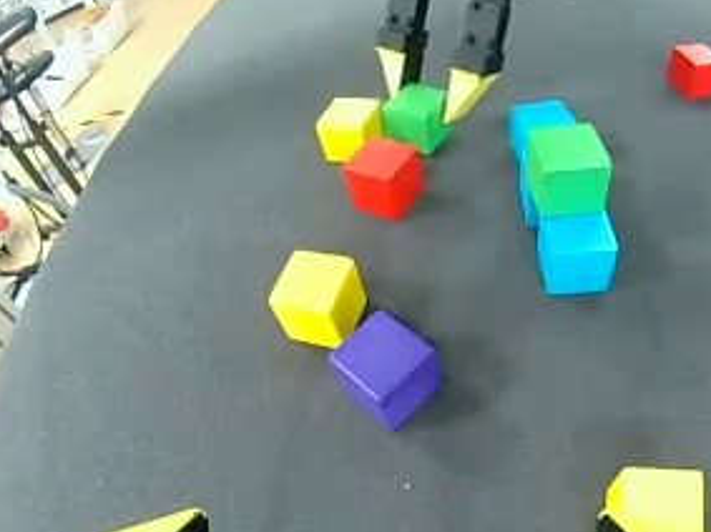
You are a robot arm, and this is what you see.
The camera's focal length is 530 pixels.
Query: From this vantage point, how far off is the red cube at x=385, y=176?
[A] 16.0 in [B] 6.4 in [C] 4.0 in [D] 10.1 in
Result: [D] 10.1 in
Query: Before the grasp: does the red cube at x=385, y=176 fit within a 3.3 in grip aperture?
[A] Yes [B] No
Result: [A] Yes
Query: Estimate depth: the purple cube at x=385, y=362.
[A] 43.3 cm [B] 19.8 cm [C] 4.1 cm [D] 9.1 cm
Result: [B] 19.8 cm
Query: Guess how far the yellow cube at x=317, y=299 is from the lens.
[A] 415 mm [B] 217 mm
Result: [B] 217 mm
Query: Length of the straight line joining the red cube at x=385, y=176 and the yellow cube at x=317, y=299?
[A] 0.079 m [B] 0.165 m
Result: [A] 0.079 m
